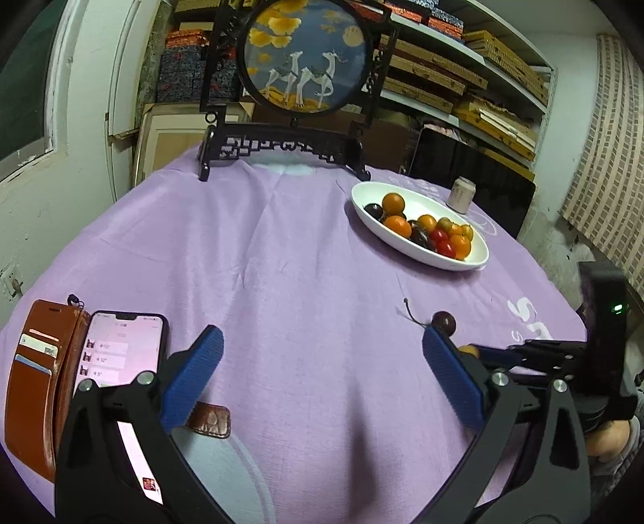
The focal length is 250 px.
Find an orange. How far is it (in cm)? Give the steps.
Position in the image: (397, 222)
Endpoints: (387, 217), (411, 232)
Size in the image = √((411 - 387)² + (232 - 217)²) = 28 px
Real size ≈ 3.7 cm
Depth = focal length · real size / size in the image = 250 · 3.7 / 28 = 33.0 cm
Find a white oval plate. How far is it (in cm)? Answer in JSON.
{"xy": [365, 193], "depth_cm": 43.3}
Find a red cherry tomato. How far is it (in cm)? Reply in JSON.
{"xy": [443, 248], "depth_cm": 32.1}
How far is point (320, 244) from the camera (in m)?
0.301
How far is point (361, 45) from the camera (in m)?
0.406
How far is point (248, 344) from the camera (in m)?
0.171
